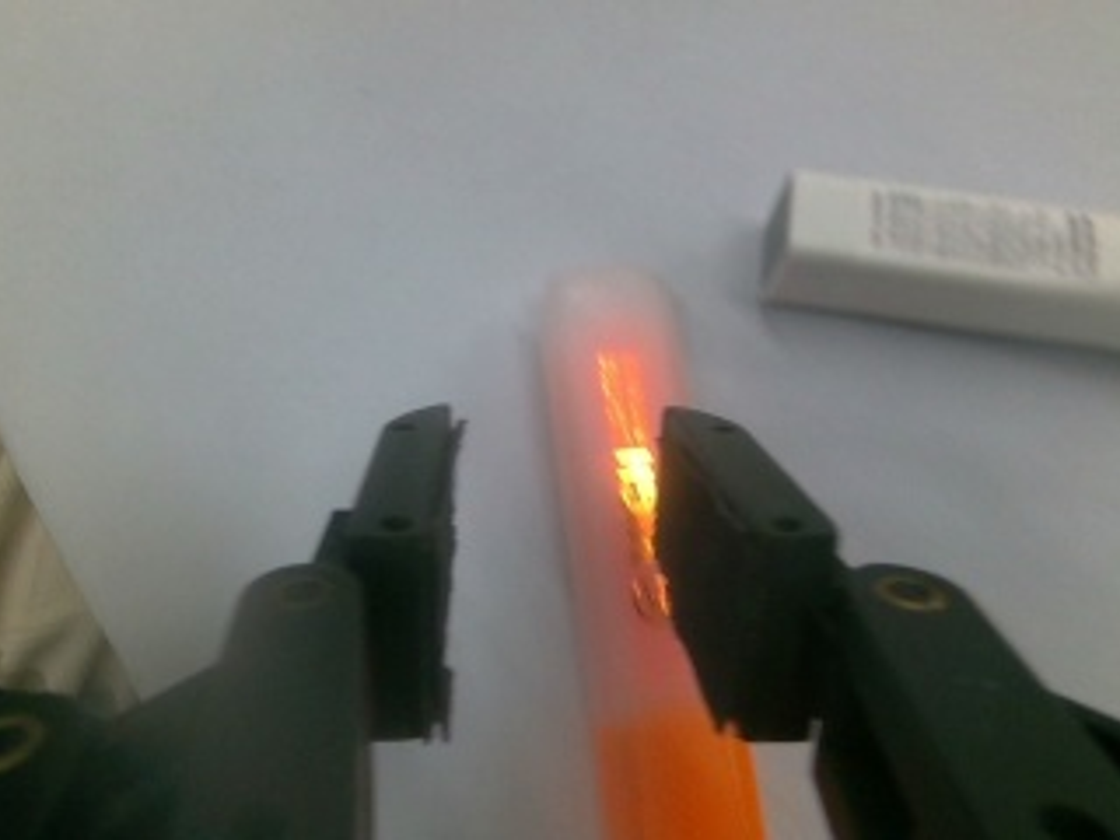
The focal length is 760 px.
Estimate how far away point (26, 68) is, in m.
0.177
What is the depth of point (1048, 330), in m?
0.141
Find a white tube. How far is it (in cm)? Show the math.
Position in the image: (1002, 267)
Opposite edges: (994, 330), (1013, 202)
Size in the image = √((1013 - 994)² + (330 - 202)²) = 129 px
True size ≈ 2.3 cm
Depth = focal length × true size / size in the image = 760 × 2.3 / 129 = 13.6 cm
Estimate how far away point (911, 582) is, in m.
0.070
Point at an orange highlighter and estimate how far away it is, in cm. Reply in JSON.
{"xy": [677, 778], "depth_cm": 9.9}
